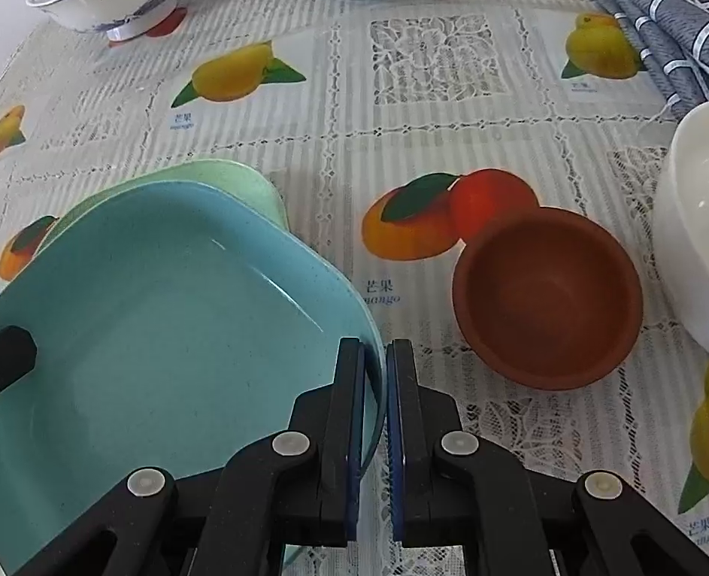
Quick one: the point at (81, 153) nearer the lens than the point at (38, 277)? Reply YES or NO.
NO
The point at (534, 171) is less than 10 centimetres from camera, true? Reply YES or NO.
NO
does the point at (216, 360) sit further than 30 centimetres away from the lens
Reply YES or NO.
NO
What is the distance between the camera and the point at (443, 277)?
Somewhere near 19.7 centimetres.
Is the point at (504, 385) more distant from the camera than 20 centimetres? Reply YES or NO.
NO
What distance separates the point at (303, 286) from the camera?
14.4 centimetres.
